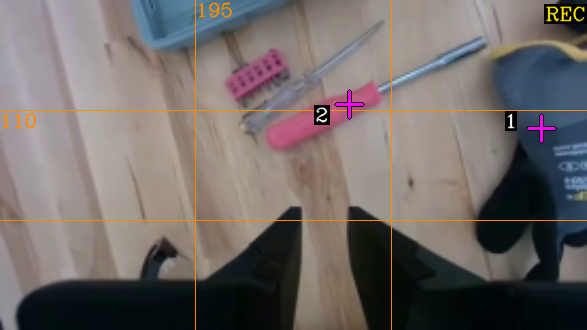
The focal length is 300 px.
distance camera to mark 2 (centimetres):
20.9
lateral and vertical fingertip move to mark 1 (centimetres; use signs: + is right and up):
[14.5, 1.3]
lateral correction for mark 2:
right
